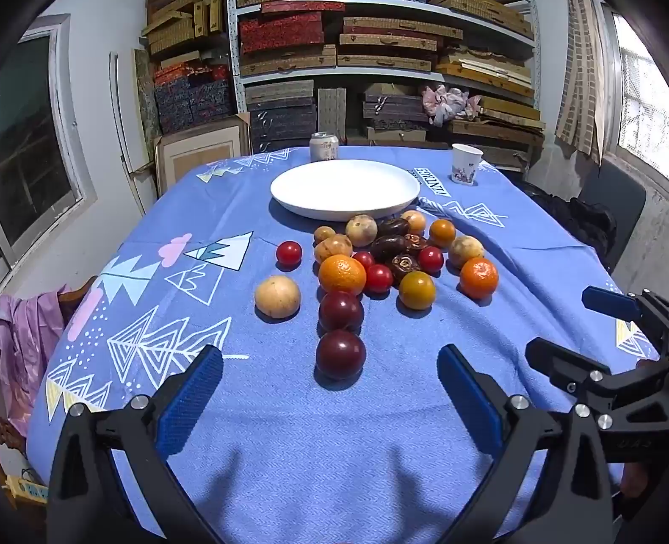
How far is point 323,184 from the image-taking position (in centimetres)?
48.6

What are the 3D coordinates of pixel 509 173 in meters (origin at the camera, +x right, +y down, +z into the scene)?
(1.162, -0.656, 1.347)

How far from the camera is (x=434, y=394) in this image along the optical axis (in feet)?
0.60

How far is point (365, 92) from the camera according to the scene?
1219 millimetres

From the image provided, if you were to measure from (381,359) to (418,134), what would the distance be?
4.909 ft

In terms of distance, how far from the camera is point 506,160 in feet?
4.18

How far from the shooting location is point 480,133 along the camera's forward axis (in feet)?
3.88

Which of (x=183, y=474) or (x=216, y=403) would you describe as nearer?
(x=183, y=474)

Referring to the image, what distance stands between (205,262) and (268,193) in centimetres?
21.3

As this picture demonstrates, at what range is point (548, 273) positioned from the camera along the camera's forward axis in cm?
27.5

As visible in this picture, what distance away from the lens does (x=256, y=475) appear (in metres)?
0.14

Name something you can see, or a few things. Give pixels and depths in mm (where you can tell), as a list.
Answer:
- orange (343, 274): 243 mm
- white plate (291, 195)
- fruits (376, 267): 268 mm
- paper cup (465, 164): 474 mm
- can (324, 147): 516 mm
- blue tablecloth (291, 441): 159 mm

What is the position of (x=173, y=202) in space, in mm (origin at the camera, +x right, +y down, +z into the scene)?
(-358, -156, 486)

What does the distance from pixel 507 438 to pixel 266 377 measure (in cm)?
18.9

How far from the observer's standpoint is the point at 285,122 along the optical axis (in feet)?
4.28

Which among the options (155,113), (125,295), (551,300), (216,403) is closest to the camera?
(216,403)

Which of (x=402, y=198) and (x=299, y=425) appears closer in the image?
(x=299, y=425)

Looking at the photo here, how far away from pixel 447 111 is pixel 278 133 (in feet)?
3.20
